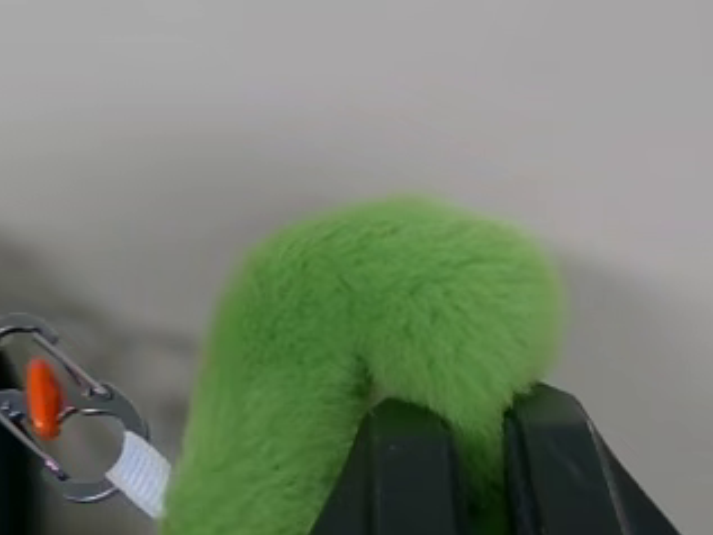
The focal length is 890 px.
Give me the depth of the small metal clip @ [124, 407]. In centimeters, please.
12.0
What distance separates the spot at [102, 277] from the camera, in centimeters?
13.5
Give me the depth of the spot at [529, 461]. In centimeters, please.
7.3
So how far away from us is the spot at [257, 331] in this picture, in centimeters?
9.9
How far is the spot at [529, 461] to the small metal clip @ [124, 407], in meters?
0.065
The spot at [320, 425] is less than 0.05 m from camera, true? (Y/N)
N
